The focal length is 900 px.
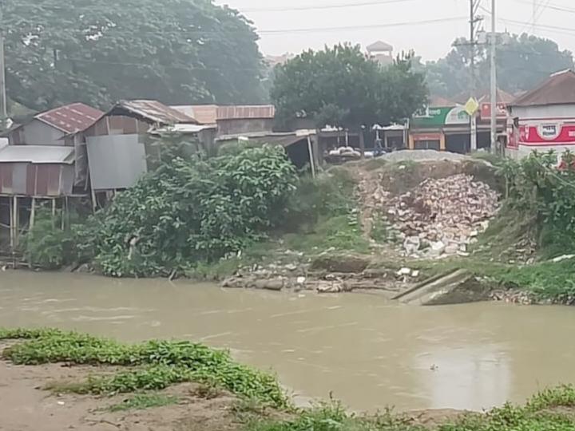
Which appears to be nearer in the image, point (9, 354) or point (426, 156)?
point (9, 354)

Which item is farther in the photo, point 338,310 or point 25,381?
point 338,310

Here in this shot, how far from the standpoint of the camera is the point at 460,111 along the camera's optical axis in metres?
32.2

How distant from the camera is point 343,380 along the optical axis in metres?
12.2

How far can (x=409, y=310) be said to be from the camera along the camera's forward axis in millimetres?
17470

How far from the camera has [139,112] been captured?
24535mm

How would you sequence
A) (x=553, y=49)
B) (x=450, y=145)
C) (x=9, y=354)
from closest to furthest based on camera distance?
1. (x=9, y=354)
2. (x=450, y=145)
3. (x=553, y=49)

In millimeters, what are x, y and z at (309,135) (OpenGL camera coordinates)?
(618, 2261, -25474)

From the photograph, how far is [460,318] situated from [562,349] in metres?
2.93

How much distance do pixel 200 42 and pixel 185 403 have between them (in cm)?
3505

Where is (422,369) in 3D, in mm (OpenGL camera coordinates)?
(1894, -2164, -12740)

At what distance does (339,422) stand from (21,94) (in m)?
30.5

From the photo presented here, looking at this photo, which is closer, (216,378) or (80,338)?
(216,378)

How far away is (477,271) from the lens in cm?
1879

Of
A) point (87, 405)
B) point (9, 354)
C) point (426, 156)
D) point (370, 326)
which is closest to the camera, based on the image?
point (87, 405)

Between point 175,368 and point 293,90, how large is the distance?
22.7m

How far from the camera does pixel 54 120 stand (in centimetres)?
2550

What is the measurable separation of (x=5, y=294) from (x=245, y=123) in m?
11.5

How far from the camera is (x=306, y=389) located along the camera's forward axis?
11744 millimetres

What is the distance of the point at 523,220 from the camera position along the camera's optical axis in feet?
67.1

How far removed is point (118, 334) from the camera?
632 inches

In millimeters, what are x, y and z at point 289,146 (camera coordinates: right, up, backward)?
(56, 1943, -25423)

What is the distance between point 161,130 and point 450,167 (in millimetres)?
7691
